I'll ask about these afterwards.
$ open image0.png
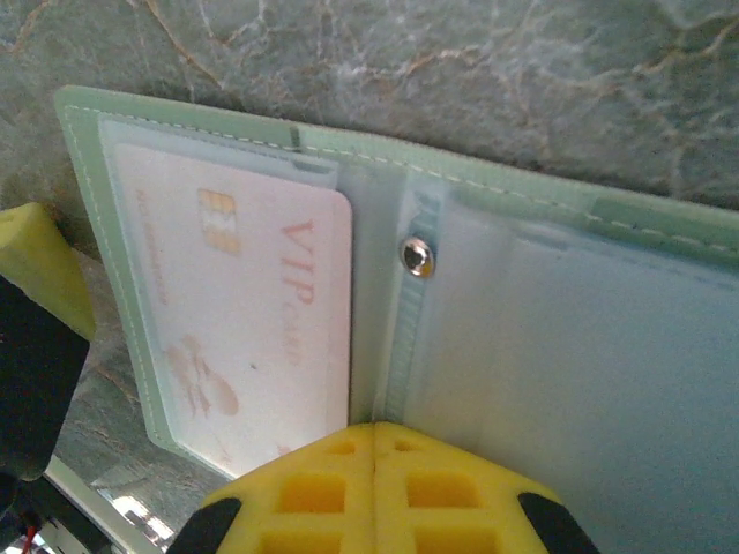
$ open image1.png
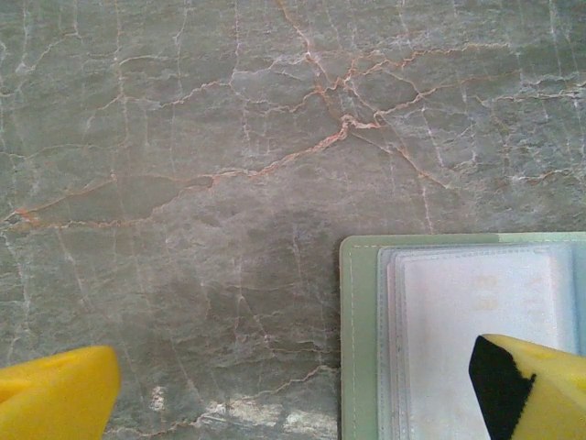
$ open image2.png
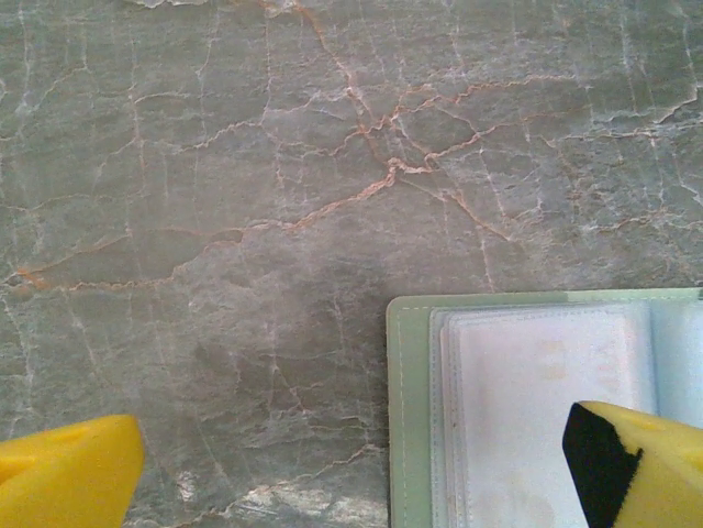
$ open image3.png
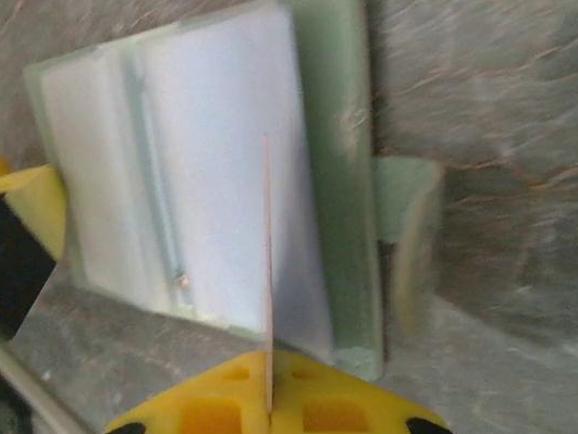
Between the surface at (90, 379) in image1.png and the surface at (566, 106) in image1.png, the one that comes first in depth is the surface at (90, 379) in image1.png.
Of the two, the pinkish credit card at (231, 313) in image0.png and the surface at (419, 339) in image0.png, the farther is the pinkish credit card at (231, 313) in image0.png.
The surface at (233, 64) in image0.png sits 3.0 in from the camera.
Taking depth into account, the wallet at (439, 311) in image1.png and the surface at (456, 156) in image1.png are 2.3 in apart.
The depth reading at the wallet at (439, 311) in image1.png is 4.8 in.
